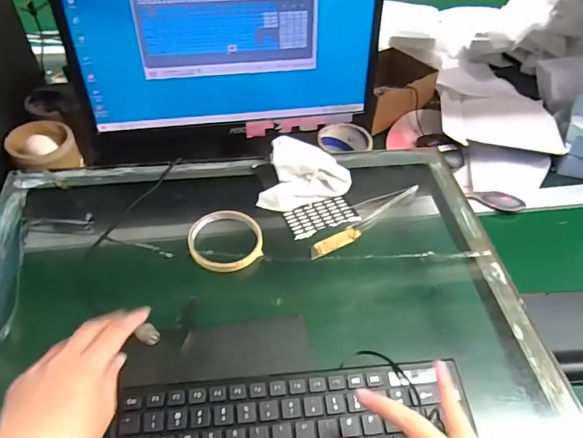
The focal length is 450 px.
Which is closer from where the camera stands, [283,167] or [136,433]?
[136,433]

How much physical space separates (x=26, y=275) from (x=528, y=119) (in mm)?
825

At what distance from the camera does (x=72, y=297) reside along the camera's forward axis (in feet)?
1.567

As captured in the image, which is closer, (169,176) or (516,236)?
(169,176)

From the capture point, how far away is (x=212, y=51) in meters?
0.620

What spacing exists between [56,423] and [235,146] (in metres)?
0.543

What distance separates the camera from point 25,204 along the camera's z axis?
1.840ft

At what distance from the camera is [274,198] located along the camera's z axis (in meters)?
0.564

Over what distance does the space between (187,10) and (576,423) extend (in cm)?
62.7

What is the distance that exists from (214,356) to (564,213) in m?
0.594

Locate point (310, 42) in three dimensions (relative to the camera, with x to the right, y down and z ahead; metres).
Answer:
(0.027, -0.252, 0.638)

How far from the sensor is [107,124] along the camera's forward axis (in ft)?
2.141

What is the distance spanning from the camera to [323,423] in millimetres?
374

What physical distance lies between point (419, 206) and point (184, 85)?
0.402 metres

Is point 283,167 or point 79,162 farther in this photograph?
point 79,162

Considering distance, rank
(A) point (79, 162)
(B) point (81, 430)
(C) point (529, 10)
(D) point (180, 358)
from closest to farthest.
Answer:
1. (B) point (81, 430)
2. (D) point (180, 358)
3. (A) point (79, 162)
4. (C) point (529, 10)

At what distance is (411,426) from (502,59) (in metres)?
0.929

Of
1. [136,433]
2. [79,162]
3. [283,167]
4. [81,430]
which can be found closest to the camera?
[81,430]

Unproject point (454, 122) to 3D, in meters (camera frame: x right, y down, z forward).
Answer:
(0.288, -0.170, 0.791)

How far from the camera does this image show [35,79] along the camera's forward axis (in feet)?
2.503

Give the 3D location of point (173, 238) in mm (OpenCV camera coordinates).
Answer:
(-140, 23, 529)

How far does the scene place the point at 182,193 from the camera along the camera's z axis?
58.1 cm

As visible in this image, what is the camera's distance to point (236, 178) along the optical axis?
606mm
